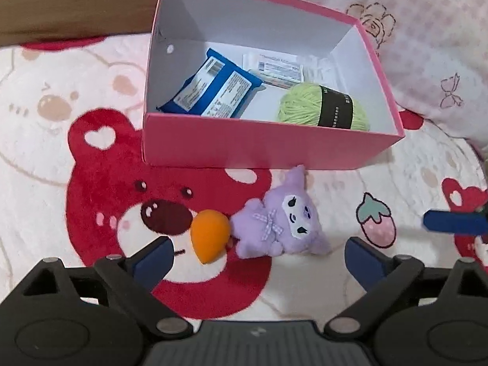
<question>Someone wants to drag the pink-patterned pillow at 455,29 to the green yarn ball at 300,107. Do they drag it right or left in the picture? Answer in JSON.</question>
<answer>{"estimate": "left"}</answer>
<question>Pretend the robot grabs the orange sponge at 210,230 and brings it to the green yarn ball at 300,107. Does the gripper carry it left or right in the frame? Answer in JSON.</question>
<answer>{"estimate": "right"}</answer>
<question>To get the green yarn ball at 300,107 onto the orange sponge at 210,230, is the required image direction down or up? Answer in JSON.</question>
<answer>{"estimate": "down"}</answer>
<question>In relation to the pink-patterned pillow at 455,29, is the purple plush toy at 278,224 right or left in the image? Answer in JSON.</question>
<answer>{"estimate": "left"}</answer>
<question>From the green yarn ball at 300,107, which vertical direction in the image leads to the pink-patterned pillow at 455,29? Say up or down. Answer in JSON.</question>
<answer>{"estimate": "up"}</answer>
<question>If the robot picked up the purple plush toy at 278,224 and carried it over to the green yarn ball at 300,107, would it move up or down in the image? Answer in JSON.</question>
<answer>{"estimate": "up"}</answer>
<question>Assess: is the orange sponge at 210,230 too wide for a finger spread of 8.9 cm? Answer in JSON.</question>
<answer>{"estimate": false}</answer>
